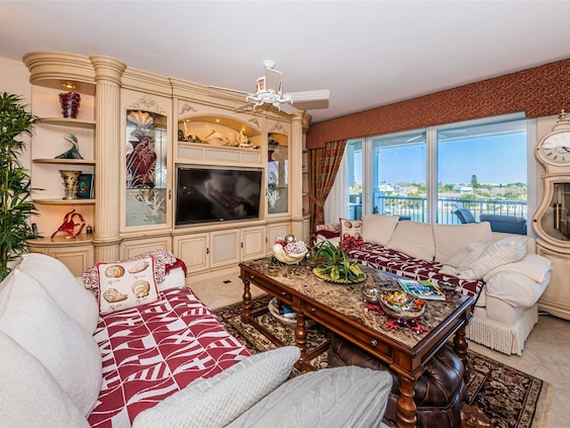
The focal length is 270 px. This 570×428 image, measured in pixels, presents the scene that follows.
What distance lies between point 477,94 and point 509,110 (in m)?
0.41

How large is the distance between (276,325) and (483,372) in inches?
63.6

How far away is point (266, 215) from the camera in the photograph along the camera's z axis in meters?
4.49

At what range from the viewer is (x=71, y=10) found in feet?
6.79

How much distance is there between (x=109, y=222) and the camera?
2.98 m

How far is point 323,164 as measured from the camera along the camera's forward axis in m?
5.20

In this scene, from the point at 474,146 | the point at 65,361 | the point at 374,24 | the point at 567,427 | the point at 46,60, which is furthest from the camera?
the point at 474,146

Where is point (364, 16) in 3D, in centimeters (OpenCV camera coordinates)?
(62, -153, 208)

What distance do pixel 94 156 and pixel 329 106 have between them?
3.28 meters

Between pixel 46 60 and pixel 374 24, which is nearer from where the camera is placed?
pixel 374 24

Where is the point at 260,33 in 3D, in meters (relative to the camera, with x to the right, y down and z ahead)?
(-0.21, -1.54, 2.31)

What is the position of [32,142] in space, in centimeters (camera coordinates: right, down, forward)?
(-275, -78, 298)

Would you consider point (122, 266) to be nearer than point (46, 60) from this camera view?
Yes

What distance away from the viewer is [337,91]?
3.59m

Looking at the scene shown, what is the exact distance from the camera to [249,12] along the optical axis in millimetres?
2035

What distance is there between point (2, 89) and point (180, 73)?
177cm

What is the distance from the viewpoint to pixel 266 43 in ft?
8.04

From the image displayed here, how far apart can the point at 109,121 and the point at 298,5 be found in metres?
2.29

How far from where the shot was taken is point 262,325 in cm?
249

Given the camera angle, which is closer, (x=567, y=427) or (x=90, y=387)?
(x=90, y=387)

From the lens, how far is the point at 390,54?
2.63 meters

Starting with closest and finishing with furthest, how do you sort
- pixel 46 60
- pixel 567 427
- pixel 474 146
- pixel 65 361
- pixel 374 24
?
pixel 65 361
pixel 567 427
pixel 374 24
pixel 46 60
pixel 474 146

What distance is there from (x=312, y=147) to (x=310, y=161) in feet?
0.96
